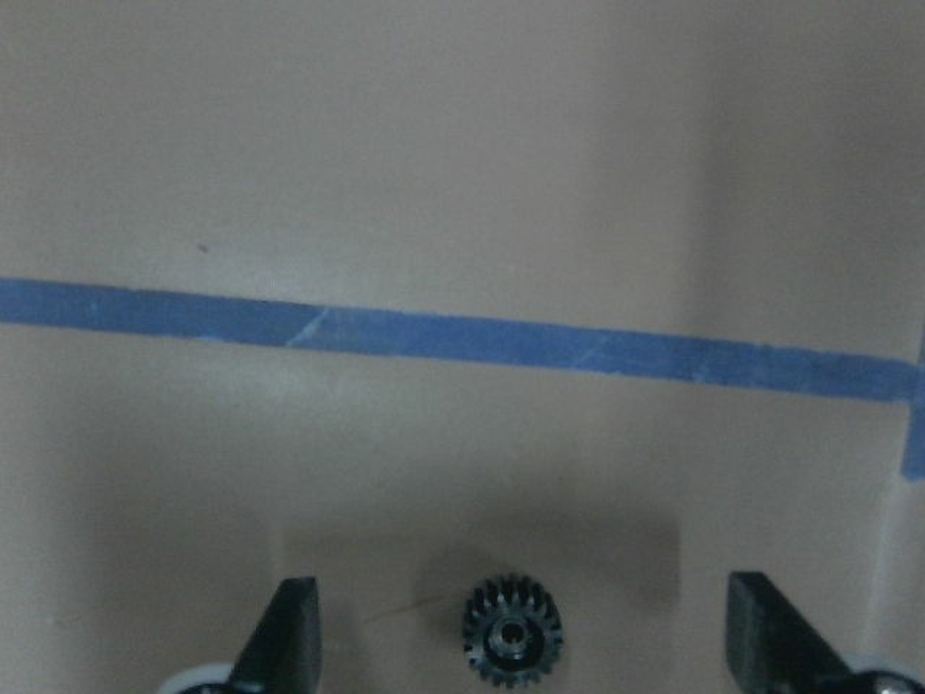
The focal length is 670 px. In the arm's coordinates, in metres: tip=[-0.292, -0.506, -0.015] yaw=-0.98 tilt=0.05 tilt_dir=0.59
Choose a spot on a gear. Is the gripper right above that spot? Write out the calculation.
Gear: pixel (513, 636)
Spot straight below the gripper: (518, 590)
Gap right in the picture ≈ -0.002 m
Gap up in the picture ≈ -0.006 m
Picture right, in the arm's axes = (cos(yaw), sin(yaw)) = (cos(-0.98), sin(-0.98)) = (0.557, -0.830)
Picture up, in the arm's axes = (-sin(yaw), cos(yaw)) = (0.830, 0.557)
Move = gap right × picture right + gap up × picture up = -0.002 × (0.557, -0.830) + (-0.006) × (0.830, 0.557) = (-0.006, -0.002) m
New position = tip + move = (-0.292, -0.506) + (-0.006, -0.002) = (-0.298, -0.508) m
Length of the move = √((-0.006)² + (-0.002)²) = 0.006 m
Lined up (within 0.02 m)? 0.006 < 0.02, so yes
